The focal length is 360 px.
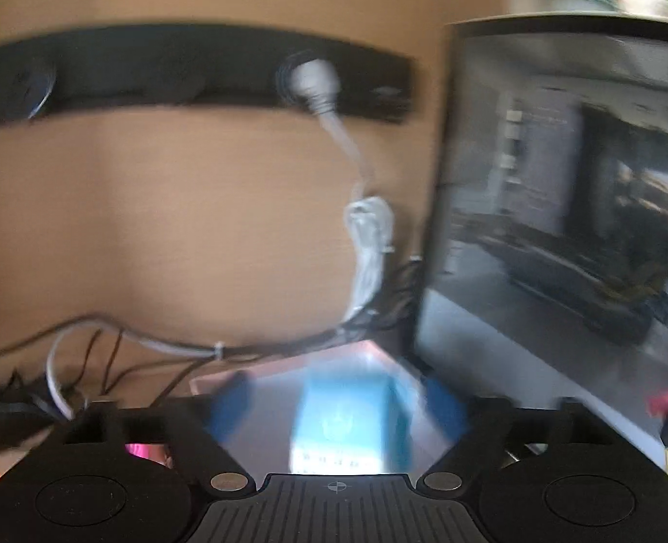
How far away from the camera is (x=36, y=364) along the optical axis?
0.986 ft

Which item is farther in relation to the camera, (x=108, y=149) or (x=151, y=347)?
(x=151, y=347)

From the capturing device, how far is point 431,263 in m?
0.40

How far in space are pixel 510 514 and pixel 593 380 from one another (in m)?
0.27

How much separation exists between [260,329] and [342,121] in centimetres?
26.2

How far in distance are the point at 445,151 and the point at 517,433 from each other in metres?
0.33

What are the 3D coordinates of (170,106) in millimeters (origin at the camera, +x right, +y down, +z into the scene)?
(-155, -158, 296)

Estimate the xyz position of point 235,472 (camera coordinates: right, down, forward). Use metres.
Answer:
(-0.020, 0.040, 0.063)

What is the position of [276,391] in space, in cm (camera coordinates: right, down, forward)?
(-5.9, 12.1, 35.4)

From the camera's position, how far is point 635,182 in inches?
7.75

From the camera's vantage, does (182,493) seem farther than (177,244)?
No

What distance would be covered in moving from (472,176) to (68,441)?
0.36 meters

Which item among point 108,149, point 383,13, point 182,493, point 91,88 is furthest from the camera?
point 383,13

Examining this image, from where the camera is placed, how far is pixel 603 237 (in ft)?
0.75

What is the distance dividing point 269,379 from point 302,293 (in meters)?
0.12

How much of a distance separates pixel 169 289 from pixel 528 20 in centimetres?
44.1

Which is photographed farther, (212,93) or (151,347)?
(151,347)

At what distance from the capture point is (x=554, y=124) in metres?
0.25

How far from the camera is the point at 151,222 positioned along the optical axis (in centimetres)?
32.9

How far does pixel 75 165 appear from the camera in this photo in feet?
0.89

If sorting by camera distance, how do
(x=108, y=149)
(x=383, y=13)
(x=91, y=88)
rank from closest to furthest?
1. (x=91, y=88)
2. (x=108, y=149)
3. (x=383, y=13)

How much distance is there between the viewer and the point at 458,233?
0.36 m

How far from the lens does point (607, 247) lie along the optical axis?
0.23 m
